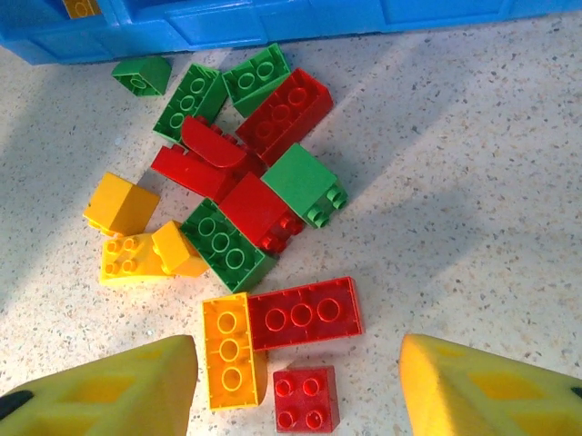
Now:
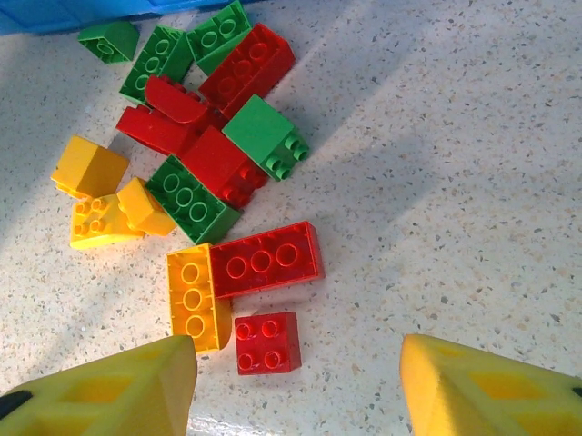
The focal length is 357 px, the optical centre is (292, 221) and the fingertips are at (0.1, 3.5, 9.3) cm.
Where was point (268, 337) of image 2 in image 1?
[309, 396]
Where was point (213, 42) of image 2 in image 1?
[250, 84]
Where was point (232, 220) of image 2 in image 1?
[268, 266]
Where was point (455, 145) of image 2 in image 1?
[499, 202]
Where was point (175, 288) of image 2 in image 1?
[210, 337]
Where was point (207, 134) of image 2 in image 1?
[246, 181]
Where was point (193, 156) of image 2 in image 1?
[231, 202]
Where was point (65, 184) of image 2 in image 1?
[97, 222]
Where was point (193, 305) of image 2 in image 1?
[229, 356]
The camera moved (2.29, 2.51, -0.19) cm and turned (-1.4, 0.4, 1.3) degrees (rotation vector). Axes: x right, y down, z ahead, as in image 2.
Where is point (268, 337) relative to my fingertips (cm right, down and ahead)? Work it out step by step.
In image 1: (309, 396)
Lens distortion: small
With the camera's turn undone = (309, 396) rotated by (1.4, -0.4, -1.3) degrees = (310, 385)
Shift in y = 385 - 337 = 48 px
Pixels from centre = 385 - 221 = 164 px
Depth = (focal length * move down - pixels from centre * move ahead) / shift = (357 * 2.51 - 164 * (-0.19)) / 48 = (896.07 - (-31.16)) / 48 = 927.23 / 48 = 19.3 cm
Right of the camera = (x - centre x) * depth / focal length = (268 - 292) * 19.3 / 357 = -1.3 cm
Down from the camera = (y - centre y) * depth / focal length = (337 - 221) * 19.3 / 357 = 6.3 cm
Offset = (right, down, depth) - fingertips = (-1.3, 6.3, 19.3) - (0.1, 3.5, 9.3) = (-1.4, 2.8, 10.0) cm
Between the fingers? no
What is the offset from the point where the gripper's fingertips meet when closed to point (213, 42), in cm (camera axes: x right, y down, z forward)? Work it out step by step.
In image 1: (250, 84)
Lens distortion: small
With the camera's turn undone = (250, 84) rotated by (1.4, -0.4, -1.3) degrees = (244, 75)
Shift in y = 75 - 42 = 33 px
Pixels from centre = 75 - 221 = -146 px
Depth = (focal length * move down - pixels from centre * move ahead) / shift = (357 * 2.51 - (-146) * (-0.19)) / 33 = (896.07 - 27.74) / 33 = 868.33 / 33 = 26.3 cm
Right of the camera: about -5.9 cm
Down from the camera: about -13.4 cm
Offset = (right, down, depth) - fingertips = (-5.9, -13.4, 26.3) - (0.1, 3.5, 9.3) = (-6.0, -16.9, 17.0) cm
Between the fingers? no
